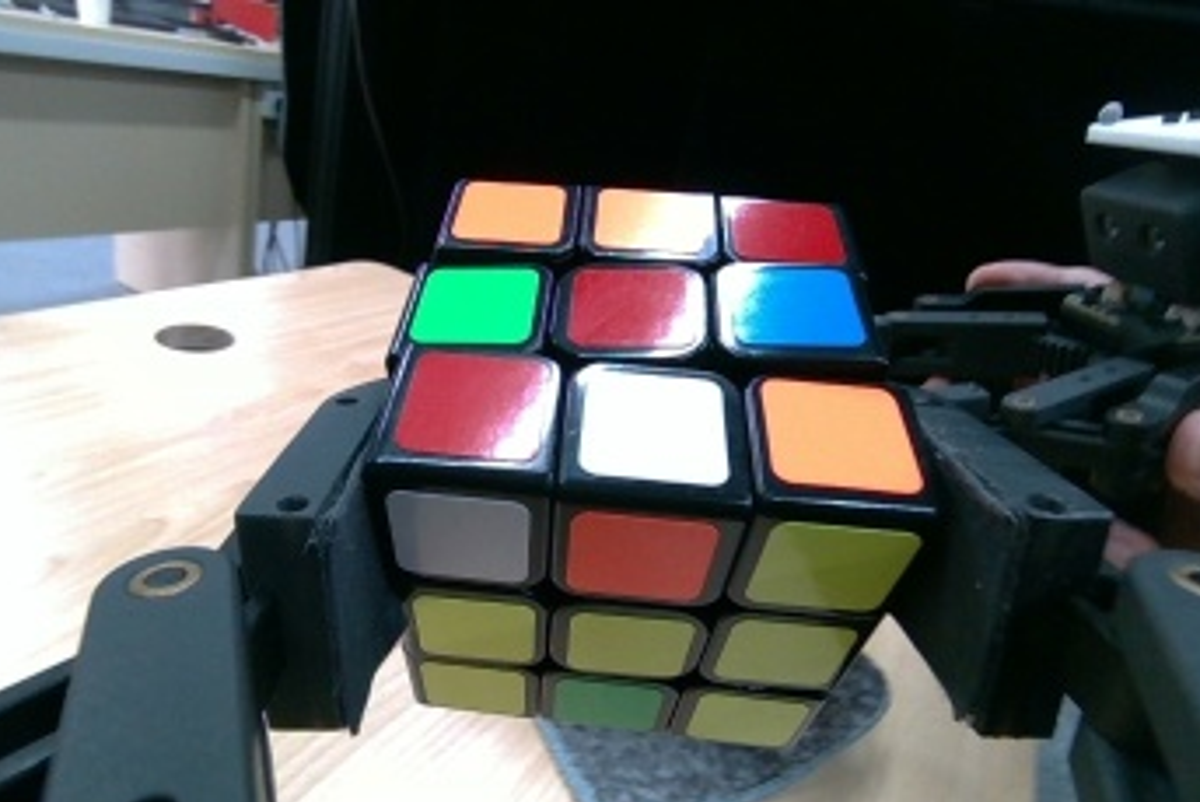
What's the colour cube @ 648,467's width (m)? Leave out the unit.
0.059
